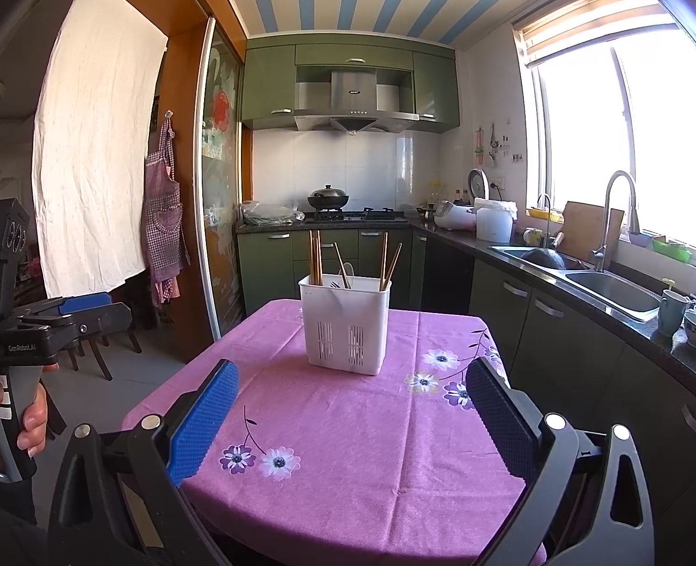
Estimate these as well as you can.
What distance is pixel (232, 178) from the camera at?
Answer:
Around 184.1 cm.
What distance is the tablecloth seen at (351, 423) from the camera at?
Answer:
Around 36.1 cm.
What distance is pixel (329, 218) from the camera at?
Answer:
Around 211.4 cm.
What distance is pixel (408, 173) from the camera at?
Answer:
Around 241.9 cm.
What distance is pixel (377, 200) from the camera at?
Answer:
Around 245.4 cm.
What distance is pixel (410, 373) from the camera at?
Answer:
Around 47.2 cm.
